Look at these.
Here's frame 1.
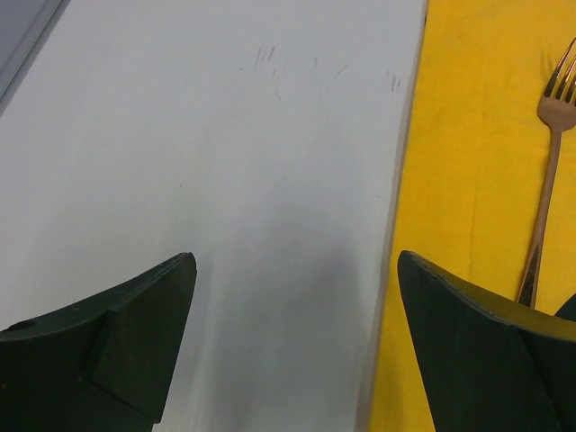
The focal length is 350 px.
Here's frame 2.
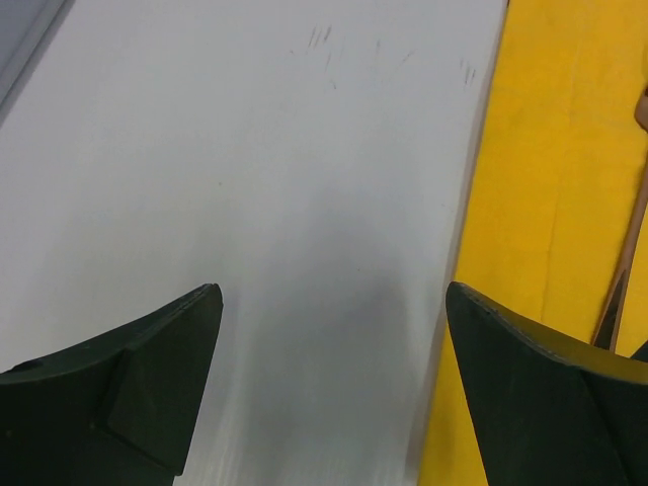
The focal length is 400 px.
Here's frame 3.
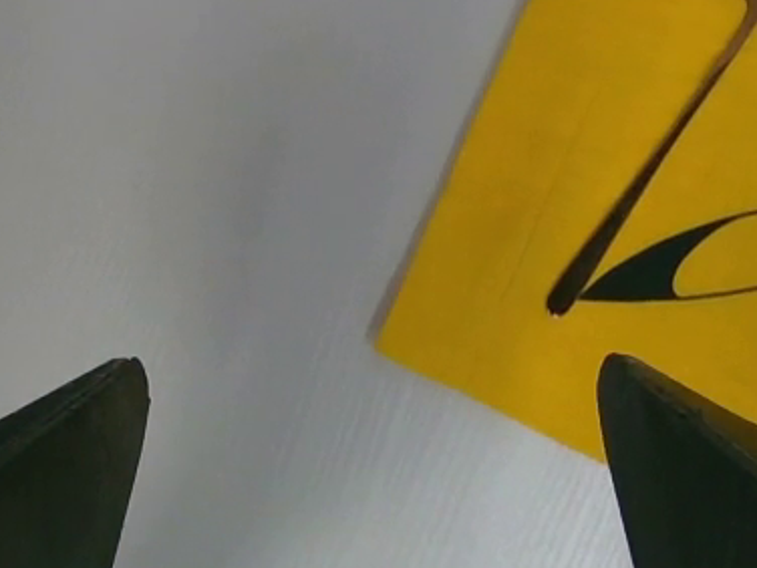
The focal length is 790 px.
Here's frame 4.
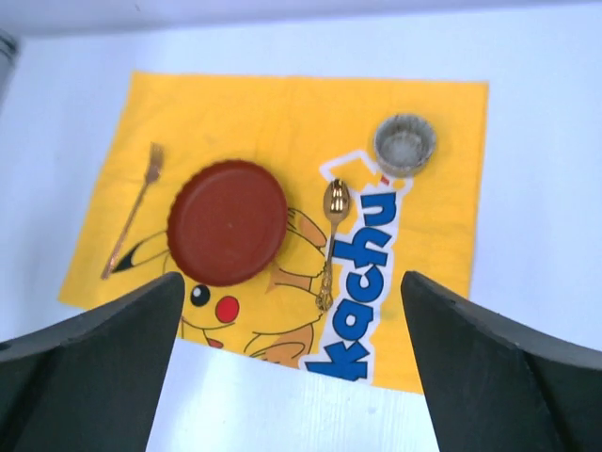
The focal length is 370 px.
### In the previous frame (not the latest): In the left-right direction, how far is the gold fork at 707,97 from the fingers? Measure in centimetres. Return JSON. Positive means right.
{"right_cm": 14.2}

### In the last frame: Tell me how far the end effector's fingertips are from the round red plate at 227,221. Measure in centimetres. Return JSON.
{"value_cm": 36.4}

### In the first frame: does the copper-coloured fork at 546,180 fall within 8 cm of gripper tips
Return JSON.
{"value": false}

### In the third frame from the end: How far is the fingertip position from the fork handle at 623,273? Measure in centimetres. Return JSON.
{"value_cm": 14.1}

